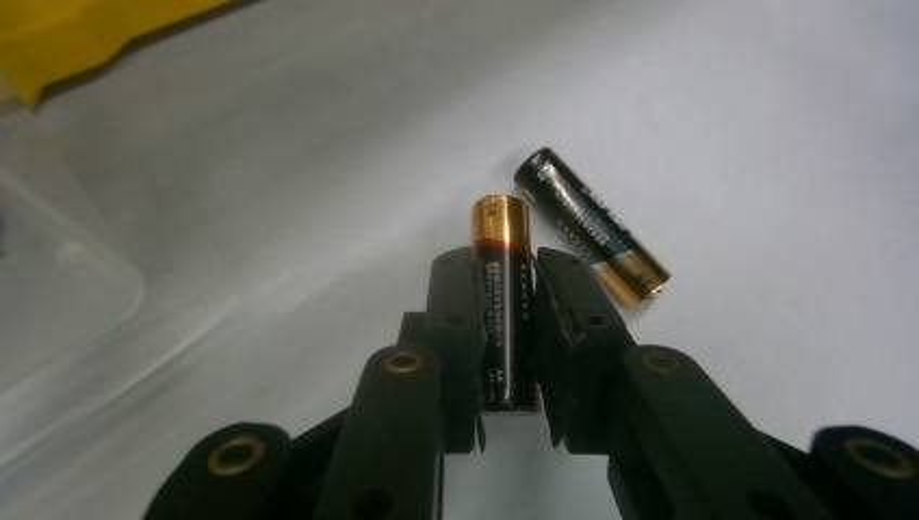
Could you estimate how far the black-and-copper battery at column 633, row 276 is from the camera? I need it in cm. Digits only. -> 12.4
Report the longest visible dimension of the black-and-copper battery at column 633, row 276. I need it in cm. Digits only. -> 5.0
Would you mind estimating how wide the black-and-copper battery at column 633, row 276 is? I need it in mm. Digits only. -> 12
